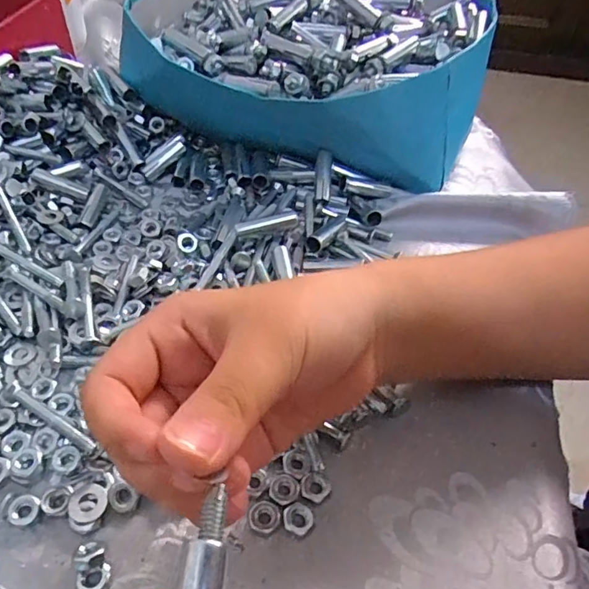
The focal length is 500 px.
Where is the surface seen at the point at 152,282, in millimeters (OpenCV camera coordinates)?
(-84, -7, 288)

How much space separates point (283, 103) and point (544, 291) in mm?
191

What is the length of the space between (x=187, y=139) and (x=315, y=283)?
0.894ft

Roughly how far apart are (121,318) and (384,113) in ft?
0.690

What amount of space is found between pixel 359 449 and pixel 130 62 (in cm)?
32.6

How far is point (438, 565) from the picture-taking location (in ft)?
0.700

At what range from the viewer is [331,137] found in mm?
350

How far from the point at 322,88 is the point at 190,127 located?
0.398ft

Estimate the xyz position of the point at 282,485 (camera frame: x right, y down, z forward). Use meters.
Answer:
(-0.006, 0.088, 0.226)

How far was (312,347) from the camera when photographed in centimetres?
15.9

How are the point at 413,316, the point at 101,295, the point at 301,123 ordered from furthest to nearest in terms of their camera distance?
the point at 301,123, the point at 101,295, the point at 413,316

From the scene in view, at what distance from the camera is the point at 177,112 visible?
0.398 meters

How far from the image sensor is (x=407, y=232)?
0.360 meters

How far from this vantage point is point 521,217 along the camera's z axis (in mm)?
367

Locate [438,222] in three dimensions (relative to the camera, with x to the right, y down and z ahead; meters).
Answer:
(0.102, -0.051, 0.366)

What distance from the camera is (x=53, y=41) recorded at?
0.424 m

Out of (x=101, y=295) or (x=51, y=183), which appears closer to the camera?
(x=101, y=295)

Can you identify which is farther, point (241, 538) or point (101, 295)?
point (101, 295)

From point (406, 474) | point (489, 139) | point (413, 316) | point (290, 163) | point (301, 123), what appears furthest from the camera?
point (489, 139)

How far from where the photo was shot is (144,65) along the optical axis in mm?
364

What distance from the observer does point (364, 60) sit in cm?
35.4

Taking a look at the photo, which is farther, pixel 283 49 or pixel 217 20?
pixel 217 20

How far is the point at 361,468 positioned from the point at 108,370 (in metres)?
0.140
